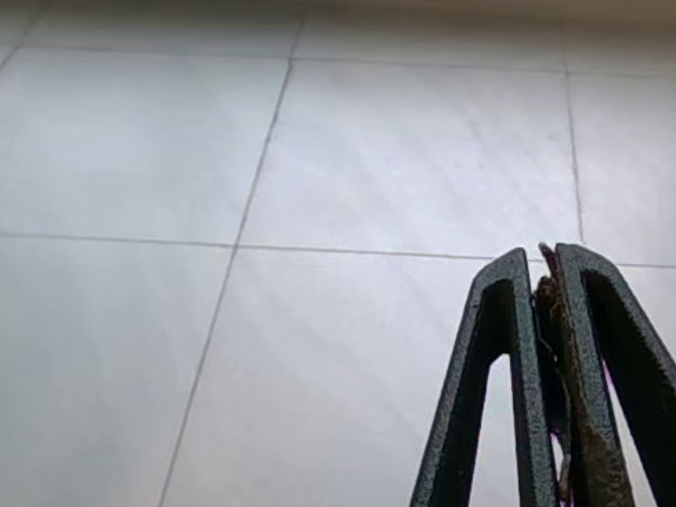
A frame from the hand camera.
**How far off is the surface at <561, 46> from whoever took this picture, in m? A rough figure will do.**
1.9 metres

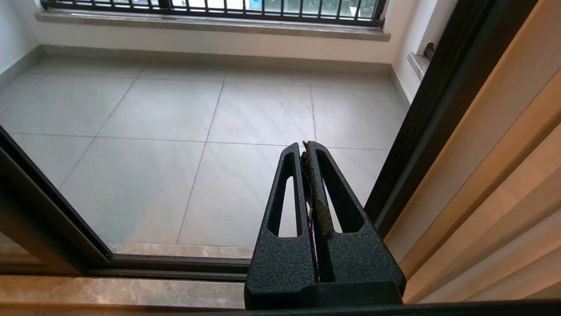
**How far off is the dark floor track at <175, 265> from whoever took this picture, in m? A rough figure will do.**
1.0 metres

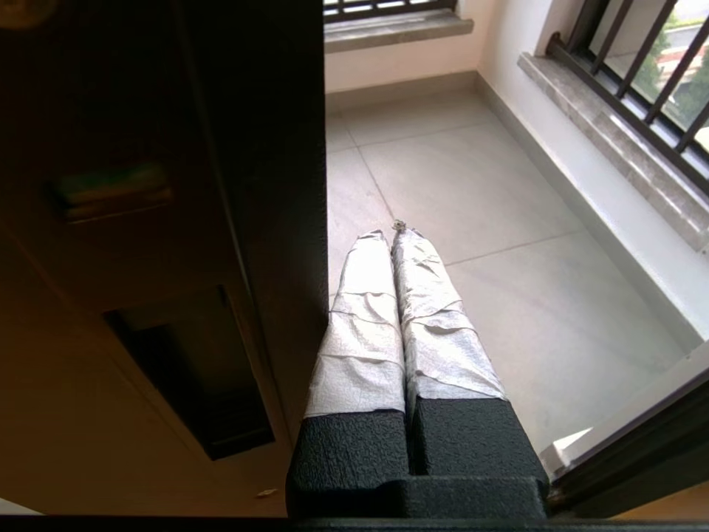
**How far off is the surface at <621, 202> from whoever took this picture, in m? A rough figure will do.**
1.4 metres

